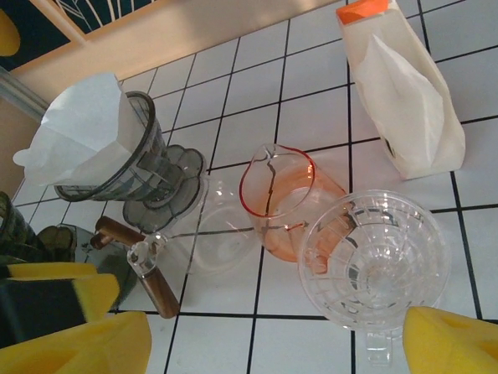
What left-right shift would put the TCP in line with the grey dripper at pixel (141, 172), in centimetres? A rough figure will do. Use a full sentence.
The arm's lateral step to align the jaws with the grey dripper at pixel (141, 172) is 10cm to the left.
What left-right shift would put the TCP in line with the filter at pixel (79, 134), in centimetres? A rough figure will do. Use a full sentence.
The arm's lateral step to align the jaws with the filter at pixel (79, 134) is 15cm to the left.
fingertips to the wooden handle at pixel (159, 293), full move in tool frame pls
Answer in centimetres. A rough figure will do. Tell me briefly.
It's 11cm to the left, 15cm down and 18cm forward.
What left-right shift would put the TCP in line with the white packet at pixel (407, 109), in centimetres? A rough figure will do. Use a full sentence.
The arm's lateral step to align the jaws with the white packet at pixel (407, 109) is 12cm to the right.
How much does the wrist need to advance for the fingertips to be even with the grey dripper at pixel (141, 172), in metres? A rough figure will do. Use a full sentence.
The approach-axis offset between the TCP and the grey dripper at pixel (141, 172) is 0.16m.
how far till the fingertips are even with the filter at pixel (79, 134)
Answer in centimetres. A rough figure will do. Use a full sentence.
The approach depth from the fingertips to the filter at pixel (79, 134) is about 19cm.
